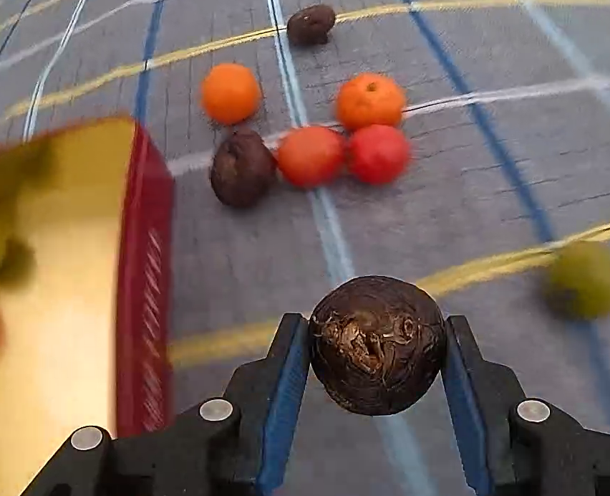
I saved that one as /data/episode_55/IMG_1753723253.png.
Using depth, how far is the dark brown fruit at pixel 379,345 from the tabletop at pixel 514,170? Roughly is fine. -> roughly 16 cm
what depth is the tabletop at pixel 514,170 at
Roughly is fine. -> roughly 22 cm
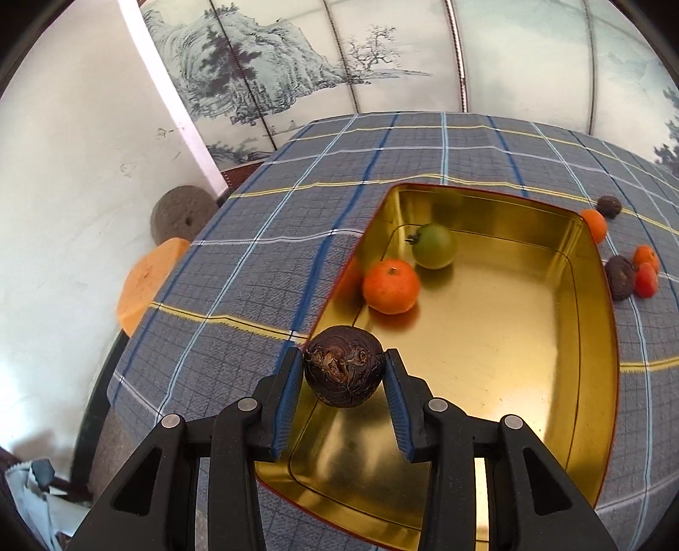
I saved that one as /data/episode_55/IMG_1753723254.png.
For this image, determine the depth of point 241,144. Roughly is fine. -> roughly 126 cm
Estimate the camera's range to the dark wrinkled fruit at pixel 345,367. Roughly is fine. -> roughly 10 cm
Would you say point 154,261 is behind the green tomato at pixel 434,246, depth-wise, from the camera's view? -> yes
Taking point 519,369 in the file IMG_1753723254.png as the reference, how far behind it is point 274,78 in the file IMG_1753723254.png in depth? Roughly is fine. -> roughly 75 cm
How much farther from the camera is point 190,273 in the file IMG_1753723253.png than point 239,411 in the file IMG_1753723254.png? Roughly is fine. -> 15 cm
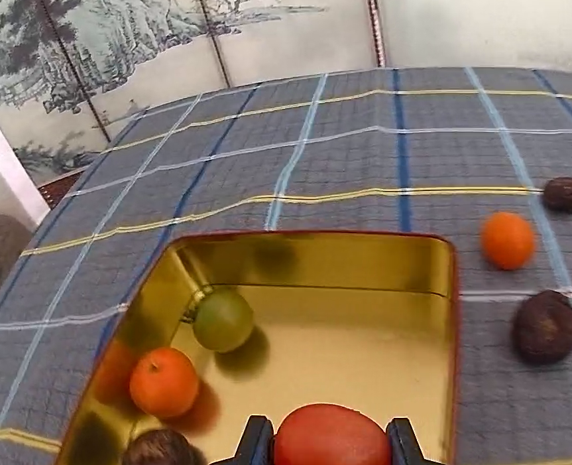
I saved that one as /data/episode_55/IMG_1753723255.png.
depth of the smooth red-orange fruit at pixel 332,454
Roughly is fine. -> roughly 9 cm
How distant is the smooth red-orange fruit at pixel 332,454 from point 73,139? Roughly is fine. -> roughly 157 cm
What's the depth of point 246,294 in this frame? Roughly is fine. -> roughly 27 cm
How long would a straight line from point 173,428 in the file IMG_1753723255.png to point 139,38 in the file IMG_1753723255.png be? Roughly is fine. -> roughly 120 cm
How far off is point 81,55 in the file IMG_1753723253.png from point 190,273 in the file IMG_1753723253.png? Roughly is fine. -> roughly 25 cm
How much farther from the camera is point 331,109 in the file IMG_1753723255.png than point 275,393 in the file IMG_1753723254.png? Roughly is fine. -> 39 cm
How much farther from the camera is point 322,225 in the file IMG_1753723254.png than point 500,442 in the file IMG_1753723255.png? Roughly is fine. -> 12 cm
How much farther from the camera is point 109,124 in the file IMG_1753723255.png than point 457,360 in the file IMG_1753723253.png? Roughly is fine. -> 121 cm
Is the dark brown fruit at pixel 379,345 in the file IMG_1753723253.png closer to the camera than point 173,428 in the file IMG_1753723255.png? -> yes
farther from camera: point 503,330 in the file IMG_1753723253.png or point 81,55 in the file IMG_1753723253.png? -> point 81,55 in the file IMG_1753723253.png
